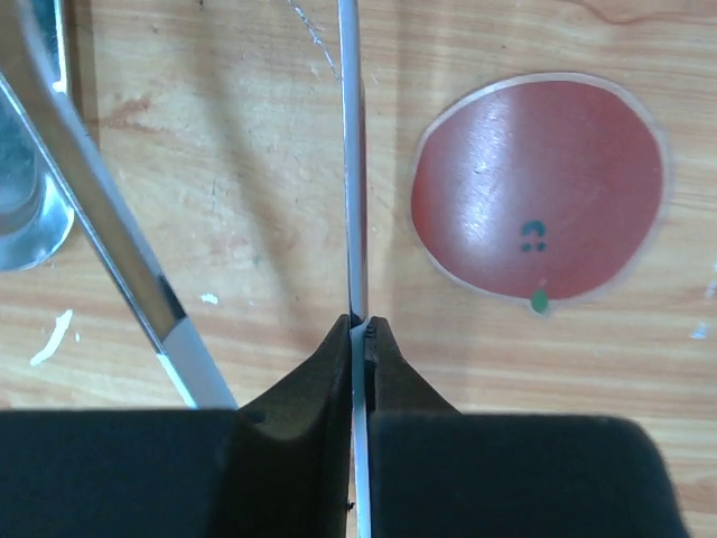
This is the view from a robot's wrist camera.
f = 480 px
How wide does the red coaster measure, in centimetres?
8.7 centimeters
